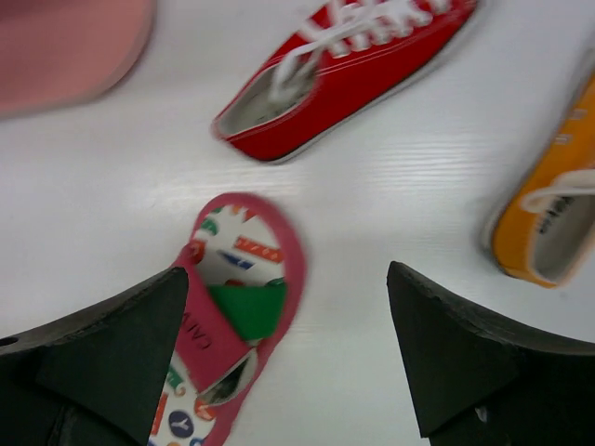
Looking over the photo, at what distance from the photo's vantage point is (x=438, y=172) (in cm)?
30.7

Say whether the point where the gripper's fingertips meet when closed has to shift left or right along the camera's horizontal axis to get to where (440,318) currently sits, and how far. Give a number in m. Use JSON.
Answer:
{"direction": "right", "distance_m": 0.042}

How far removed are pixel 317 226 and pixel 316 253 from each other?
24 millimetres

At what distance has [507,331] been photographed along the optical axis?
79 mm

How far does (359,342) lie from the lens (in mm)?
329

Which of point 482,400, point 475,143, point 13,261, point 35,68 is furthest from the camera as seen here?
point 13,261

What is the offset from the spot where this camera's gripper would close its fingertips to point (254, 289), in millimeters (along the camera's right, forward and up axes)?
(-30, 140, -31)

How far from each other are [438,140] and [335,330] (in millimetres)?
187

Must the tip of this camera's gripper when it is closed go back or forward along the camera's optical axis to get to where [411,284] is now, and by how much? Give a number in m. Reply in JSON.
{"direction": "back", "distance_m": 0.030}

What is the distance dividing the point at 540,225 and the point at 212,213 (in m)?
0.259

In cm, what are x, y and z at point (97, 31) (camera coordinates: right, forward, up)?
(-17.4, 31.2, 16.7)

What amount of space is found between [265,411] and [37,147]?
34.1 cm

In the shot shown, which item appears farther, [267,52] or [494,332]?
[267,52]

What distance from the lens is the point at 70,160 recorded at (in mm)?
356

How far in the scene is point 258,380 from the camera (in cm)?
34.7

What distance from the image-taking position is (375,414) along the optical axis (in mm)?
333

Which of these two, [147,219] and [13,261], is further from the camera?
[13,261]

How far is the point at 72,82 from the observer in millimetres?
321

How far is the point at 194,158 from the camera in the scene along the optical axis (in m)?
0.337

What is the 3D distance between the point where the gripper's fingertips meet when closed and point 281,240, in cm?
15.2

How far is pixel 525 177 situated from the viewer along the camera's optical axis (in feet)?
0.975

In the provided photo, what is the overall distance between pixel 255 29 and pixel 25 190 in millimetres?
278

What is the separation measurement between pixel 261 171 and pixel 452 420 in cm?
26.8

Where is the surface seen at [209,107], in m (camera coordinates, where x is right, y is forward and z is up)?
(-0.081, 0.330, 0.107)

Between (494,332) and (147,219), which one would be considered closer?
(494,332)

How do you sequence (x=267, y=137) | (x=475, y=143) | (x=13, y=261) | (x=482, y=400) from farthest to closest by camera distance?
(x=13, y=261) > (x=475, y=143) > (x=267, y=137) > (x=482, y=400)

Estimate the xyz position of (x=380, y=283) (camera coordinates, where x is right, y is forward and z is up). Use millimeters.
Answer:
(71, 322, -51)
